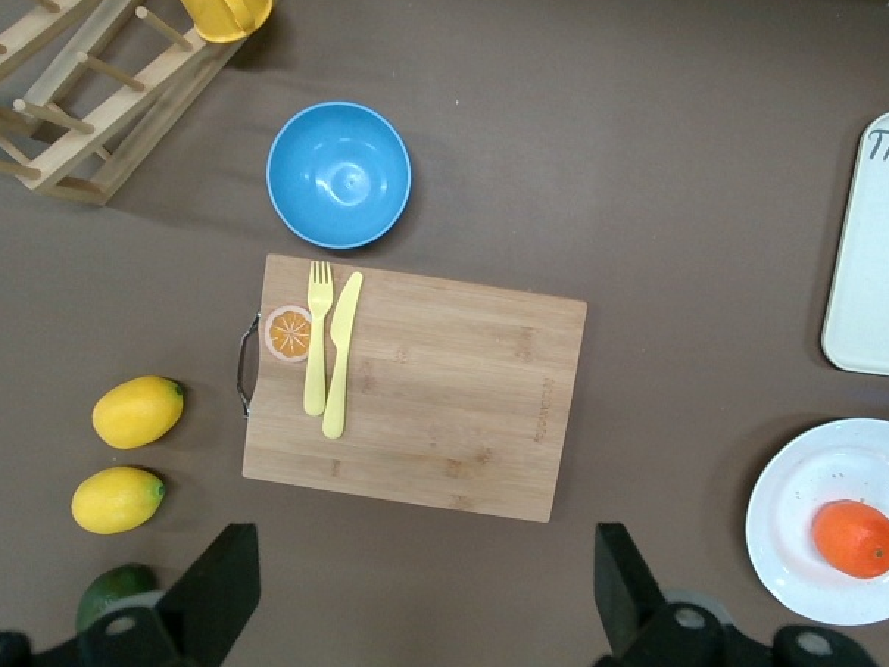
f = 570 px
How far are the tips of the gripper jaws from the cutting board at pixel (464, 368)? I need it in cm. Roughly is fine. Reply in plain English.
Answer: The fingertips are 43 centimeters from the cutting board at pixel (464, 368).
